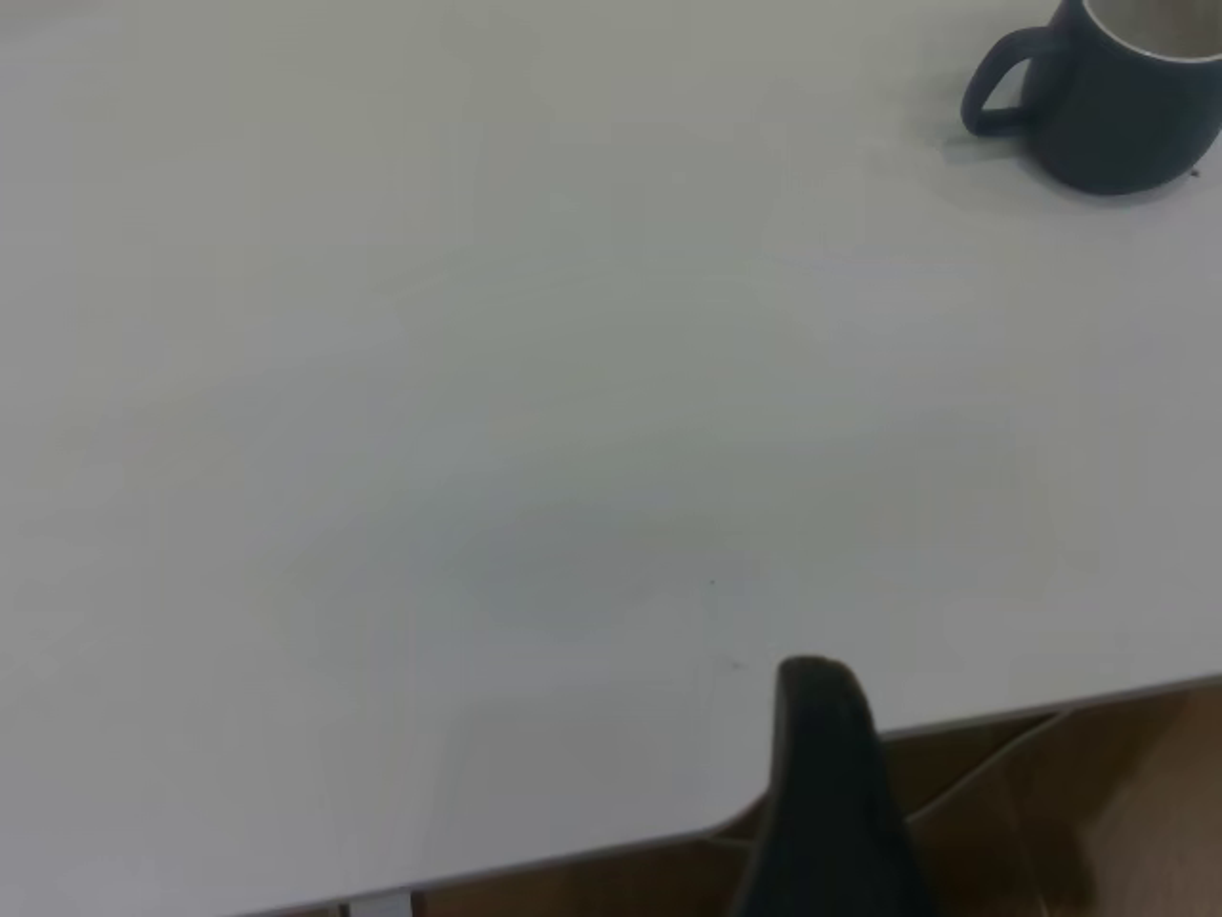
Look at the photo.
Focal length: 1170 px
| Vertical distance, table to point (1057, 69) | 7 cm |
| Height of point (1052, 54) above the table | 7 cm |
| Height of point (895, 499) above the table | 0 cm |
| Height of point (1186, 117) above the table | 7 cm |
